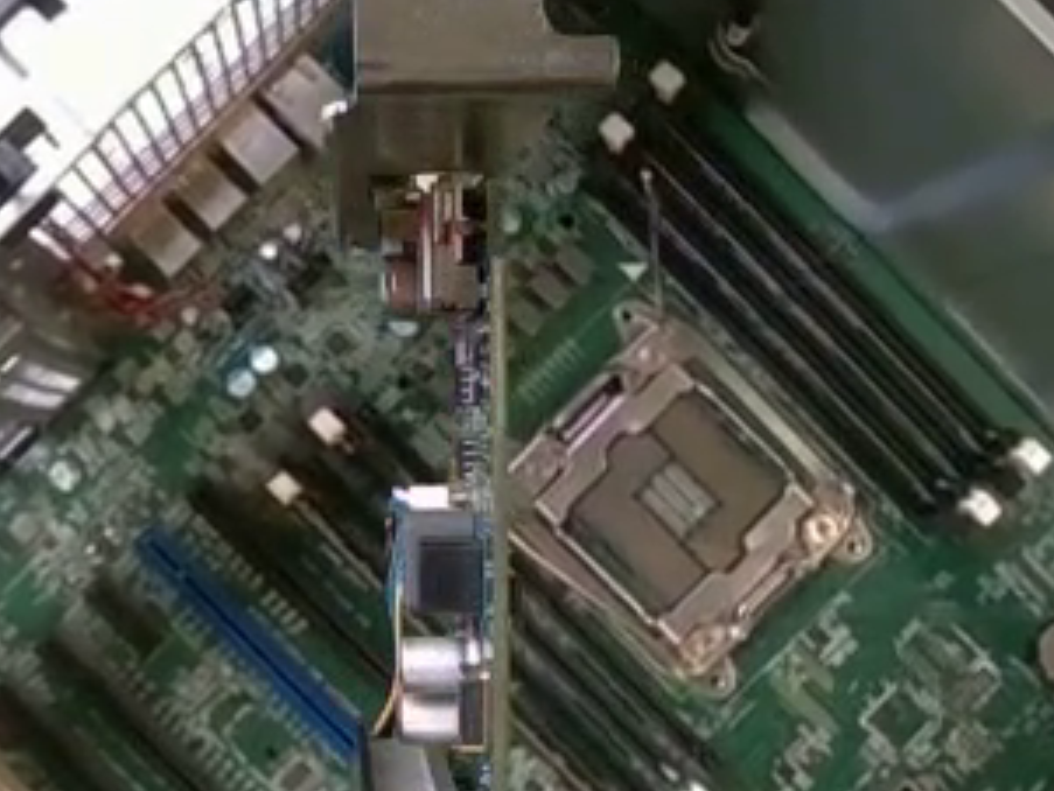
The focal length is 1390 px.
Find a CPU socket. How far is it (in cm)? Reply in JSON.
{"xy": [684, 502], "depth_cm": 39.8}
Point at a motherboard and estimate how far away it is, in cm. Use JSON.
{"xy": [807, 684], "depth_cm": 40.1}
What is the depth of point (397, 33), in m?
0.134
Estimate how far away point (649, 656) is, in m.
0.400
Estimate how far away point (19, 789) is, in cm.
39.2
